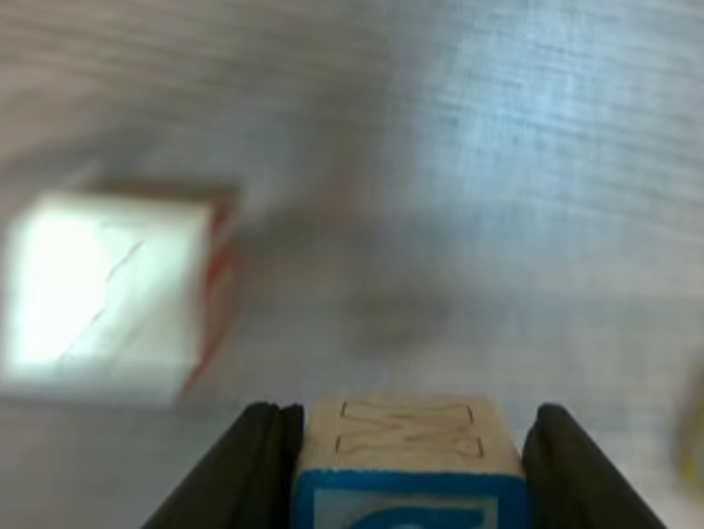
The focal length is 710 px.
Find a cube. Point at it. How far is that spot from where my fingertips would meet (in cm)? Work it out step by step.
Where the fingertips would meet: pixel (383, 446), depth ≈ 9.5 cm
Cube: pixel (410, 495), depth ≈ 7.4 cm
Forward = object depth − fingertip depth = 7.4 − 9.5 = -2.1 cm
Right of the fingertips ≈ 0.3 cm
Down from the fingertips ≈ -0.2 cm
Straight-line distance = √(forward² + right² + down²) = √((-2.1)² + 0.3² + (-0.2)²) = 2.1 cm
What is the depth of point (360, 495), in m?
0.07
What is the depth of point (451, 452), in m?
0.08
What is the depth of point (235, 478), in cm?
7.4
